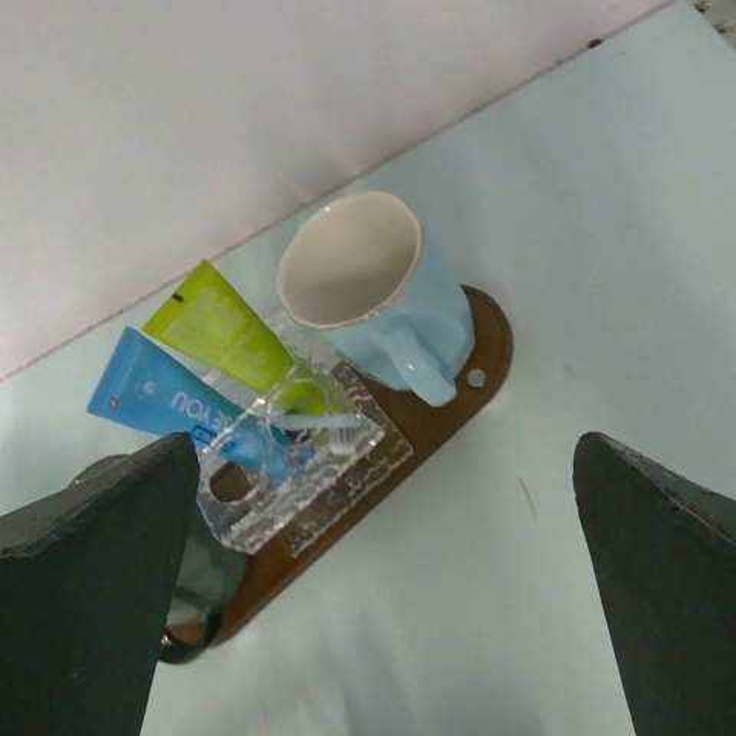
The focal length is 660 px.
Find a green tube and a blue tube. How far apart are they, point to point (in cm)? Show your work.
Green tube: at (206, 322), depth ≈ 33.2 cm
Blue tube: at (152, 397), depth ≈ 33.3 cm
Difference in the image plane ≈ 4.7 cm
Depth difference = 33.3 - 33.2 = 0.1 cm
Total distance = √(difference in the image plane² + depth difference²) = √(4.7² + 0.1²) = 4.7 cm
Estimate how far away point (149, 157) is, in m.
0.53
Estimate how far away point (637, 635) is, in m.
0.11
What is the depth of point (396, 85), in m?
0.52
